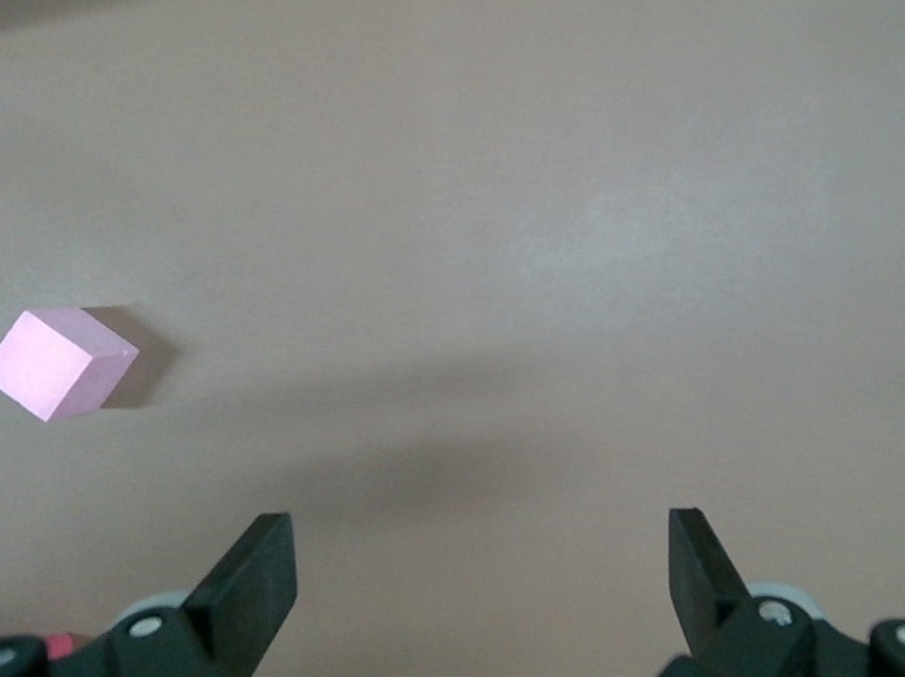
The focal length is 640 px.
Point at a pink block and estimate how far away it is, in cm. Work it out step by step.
Location: (61, 361)
Endpoints: (12, 329), (107, 396)
Size in the image = sqrt((107 - 12)^2 + (396 - 329)^2) = 116 px
Actual size: about 8.4 cm
Distance from the camera = focal length * actual size / size in the image = 640 * 8.4 / 116 = 46.3 cm
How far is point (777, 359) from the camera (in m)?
0.52
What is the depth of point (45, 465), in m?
0.52
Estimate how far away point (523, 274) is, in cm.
52.2
